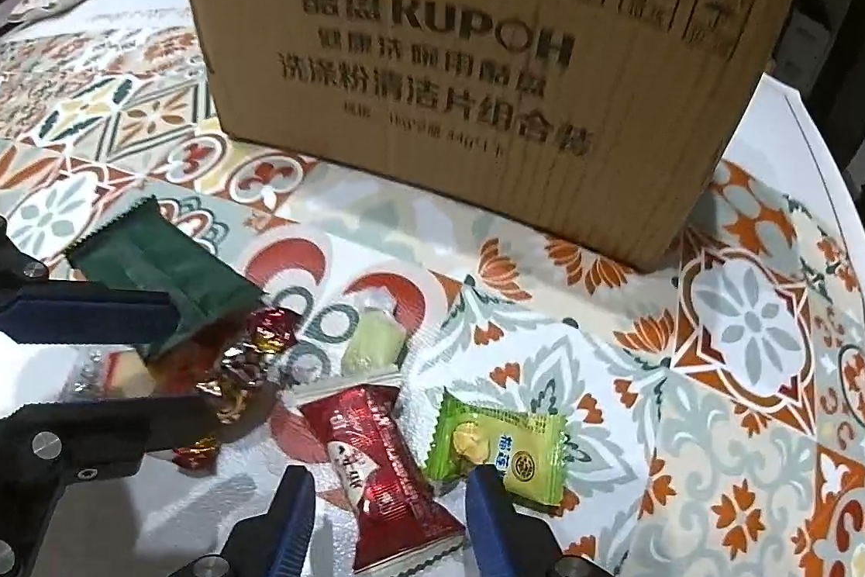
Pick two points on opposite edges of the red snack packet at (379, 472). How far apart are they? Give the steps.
Actual span: about 6.4 cm
Edges: (343, 378), (416, 569)
Span in the image = sqrt((416 - 343)^2 + (569 - 378)^2) = 204 px
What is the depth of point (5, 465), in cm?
7.3
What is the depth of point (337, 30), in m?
0.15
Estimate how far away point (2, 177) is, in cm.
24.3
